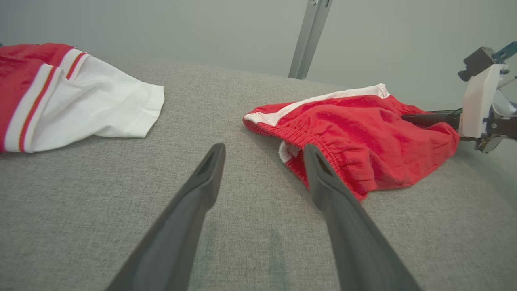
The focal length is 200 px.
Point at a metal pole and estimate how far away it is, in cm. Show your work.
Location: (309, 36)
Edge pixels: (299, 35), (319, 41)
Span in pixels = sqrt((319 - 299)**2 + (41 - 35)**2) = 21 px
Real span ~ 6.4 cm
Depth = focal length * real span / span in pixels = 200 * 6.4 / 21 = 61.0 cm
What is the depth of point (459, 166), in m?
0.237
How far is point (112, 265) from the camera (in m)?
0.112
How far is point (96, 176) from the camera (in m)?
0.147
